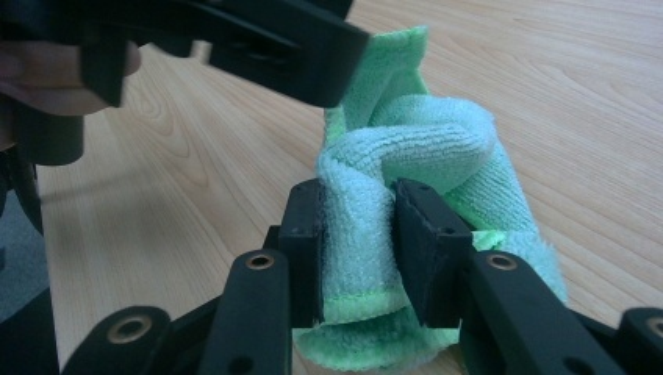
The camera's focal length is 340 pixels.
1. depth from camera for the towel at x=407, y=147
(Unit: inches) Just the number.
3.9
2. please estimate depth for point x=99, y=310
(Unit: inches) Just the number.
6.7
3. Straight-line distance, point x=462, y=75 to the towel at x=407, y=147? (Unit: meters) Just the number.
0.183
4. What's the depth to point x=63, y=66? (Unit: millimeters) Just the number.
124
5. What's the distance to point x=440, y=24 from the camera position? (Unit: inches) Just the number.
12.3
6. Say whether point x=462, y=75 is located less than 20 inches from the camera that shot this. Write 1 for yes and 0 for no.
1
